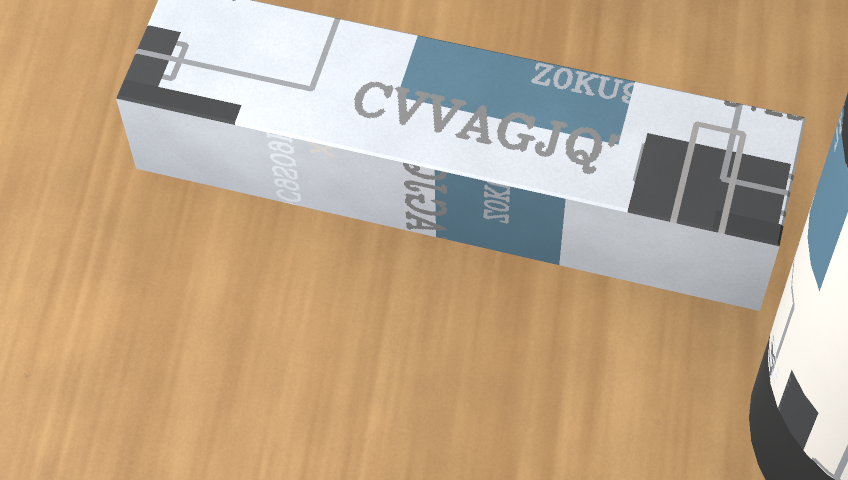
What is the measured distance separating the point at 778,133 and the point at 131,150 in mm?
204

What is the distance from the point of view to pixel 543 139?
1.806 feet

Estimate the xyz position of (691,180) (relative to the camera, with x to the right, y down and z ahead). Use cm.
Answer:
(7.9, -1.8, 54.2)

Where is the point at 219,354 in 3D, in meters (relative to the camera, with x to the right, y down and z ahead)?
(-0.063, 0.035, 0.563)

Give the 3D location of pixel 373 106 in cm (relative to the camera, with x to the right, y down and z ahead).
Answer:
(-1.5, -4.1, 55.8)

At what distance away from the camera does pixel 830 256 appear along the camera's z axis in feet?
1.425

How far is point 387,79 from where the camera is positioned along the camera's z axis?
0.563m

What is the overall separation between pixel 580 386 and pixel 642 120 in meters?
0.083

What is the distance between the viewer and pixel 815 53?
24.25 inches

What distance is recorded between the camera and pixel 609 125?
553mm

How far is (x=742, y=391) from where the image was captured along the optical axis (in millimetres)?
554

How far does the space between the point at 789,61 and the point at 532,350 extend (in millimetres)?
140

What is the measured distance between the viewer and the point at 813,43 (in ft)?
2.028

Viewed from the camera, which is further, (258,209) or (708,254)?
(258,209)

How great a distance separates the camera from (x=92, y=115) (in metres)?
0.609

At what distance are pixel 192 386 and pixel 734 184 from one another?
0.573 ft

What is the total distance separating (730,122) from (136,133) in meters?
0.185

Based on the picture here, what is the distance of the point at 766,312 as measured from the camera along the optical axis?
567 mm

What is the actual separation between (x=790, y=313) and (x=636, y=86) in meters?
0.108
